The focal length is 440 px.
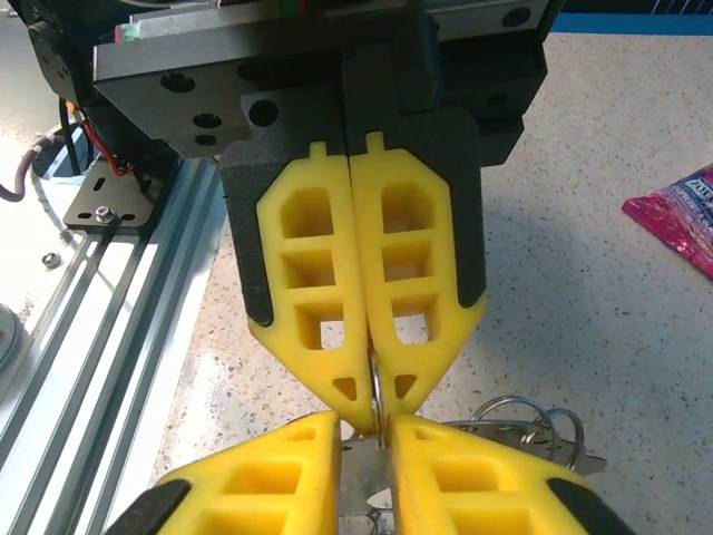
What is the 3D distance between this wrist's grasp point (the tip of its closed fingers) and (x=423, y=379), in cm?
1.7

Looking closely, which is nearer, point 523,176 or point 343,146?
point 343,146

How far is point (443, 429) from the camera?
8.1 cm

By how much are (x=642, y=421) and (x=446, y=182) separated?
0.249 meters

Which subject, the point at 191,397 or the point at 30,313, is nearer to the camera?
the point at 191,397

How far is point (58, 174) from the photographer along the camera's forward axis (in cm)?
38.0

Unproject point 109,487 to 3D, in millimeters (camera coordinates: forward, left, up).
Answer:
(238, 137, -119)

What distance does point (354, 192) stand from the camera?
0.090 meters

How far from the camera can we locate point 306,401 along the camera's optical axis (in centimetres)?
26.3

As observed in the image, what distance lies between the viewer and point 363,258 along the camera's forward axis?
0.298 ft

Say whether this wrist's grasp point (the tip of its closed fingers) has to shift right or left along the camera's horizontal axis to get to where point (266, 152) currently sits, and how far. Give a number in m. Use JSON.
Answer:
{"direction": "left", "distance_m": 0.021}

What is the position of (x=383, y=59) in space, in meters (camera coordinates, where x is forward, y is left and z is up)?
(0.088, -0.005, 0.043)

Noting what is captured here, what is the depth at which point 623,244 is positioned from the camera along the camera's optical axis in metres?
0.334

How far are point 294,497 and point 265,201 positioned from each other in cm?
5.7

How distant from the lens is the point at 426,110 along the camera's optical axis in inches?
3.49

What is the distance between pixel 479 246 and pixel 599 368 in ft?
0.767

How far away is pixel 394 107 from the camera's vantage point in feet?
0.289

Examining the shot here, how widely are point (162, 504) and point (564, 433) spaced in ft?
0.822

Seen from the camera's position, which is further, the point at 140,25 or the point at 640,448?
the point at 640,448

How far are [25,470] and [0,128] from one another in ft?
1.135

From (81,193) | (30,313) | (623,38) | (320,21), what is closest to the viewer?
(320,21)

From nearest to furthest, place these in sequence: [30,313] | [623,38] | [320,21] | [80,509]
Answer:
[320,21] < [80,509] < [30,313] < [623,38]

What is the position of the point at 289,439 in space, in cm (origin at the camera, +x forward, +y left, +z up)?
(7.8, 1.2, -3.0)

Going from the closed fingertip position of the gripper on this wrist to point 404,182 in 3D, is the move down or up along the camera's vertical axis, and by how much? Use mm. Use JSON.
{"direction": "up", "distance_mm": 53}

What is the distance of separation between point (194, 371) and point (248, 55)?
0.229 m

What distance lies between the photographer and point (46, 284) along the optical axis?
31.0cm

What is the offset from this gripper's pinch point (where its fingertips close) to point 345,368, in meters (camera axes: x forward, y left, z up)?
(0.002, 0.004, 0.014)
